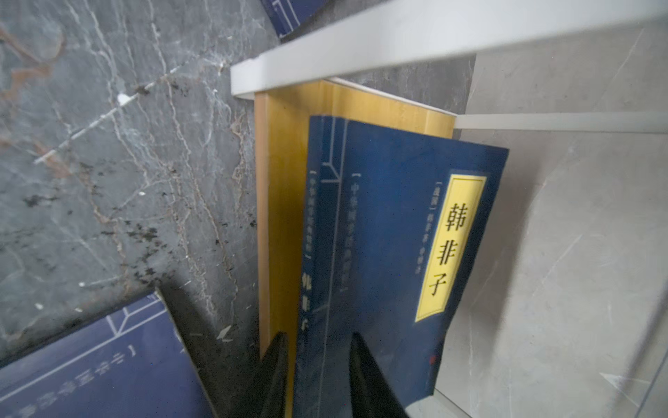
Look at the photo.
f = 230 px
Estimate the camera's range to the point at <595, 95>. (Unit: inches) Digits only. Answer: 10.0
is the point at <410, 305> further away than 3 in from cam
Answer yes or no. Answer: Yes.
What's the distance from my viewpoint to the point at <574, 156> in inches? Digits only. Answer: 10.6
